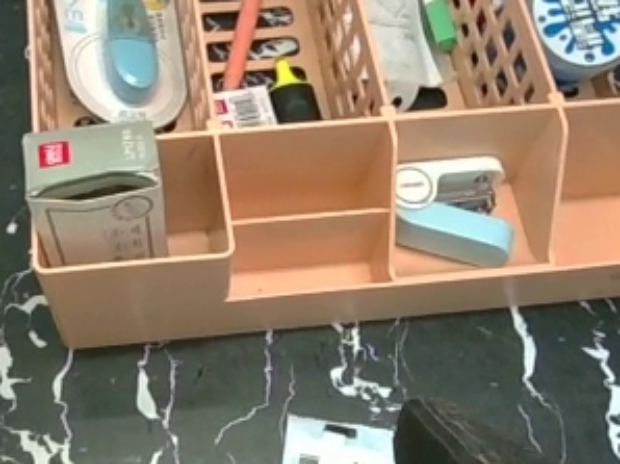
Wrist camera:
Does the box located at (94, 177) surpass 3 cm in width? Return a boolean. true
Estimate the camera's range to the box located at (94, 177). 32.2 cm
